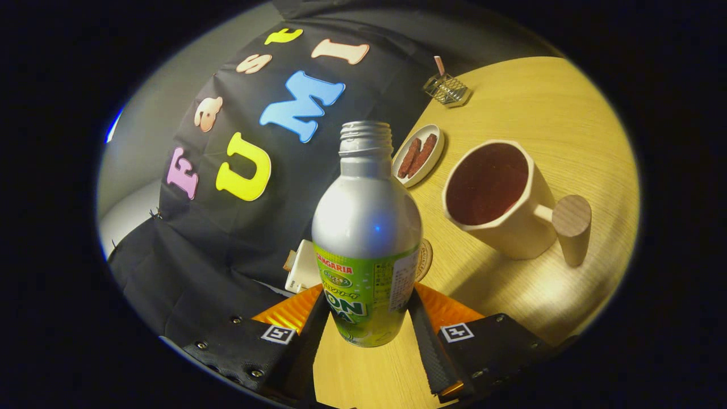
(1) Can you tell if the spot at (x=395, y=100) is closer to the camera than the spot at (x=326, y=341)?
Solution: No
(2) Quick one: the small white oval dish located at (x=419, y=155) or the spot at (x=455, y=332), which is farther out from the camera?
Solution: small white oval dish located at (x=419, y=155)
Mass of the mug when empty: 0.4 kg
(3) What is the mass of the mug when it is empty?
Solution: The empty mug has a mass of 0.4 kg.
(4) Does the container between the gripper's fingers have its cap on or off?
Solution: Its cap is off, leaving the threaded neck exposed.
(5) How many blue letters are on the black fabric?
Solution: There is one blue letter.
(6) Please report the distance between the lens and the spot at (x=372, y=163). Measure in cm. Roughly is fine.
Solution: 9
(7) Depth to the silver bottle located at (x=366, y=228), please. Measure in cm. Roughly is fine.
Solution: 8
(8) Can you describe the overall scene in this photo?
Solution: A gripper with black and orange fingers is holding a metal bottle with a green label above a light wooden table. A mug of dark liquid, a small dish with brown sticks and a little wire basket are also on the table. Behind them, colorful cut-out letters are fixed to black fabric.
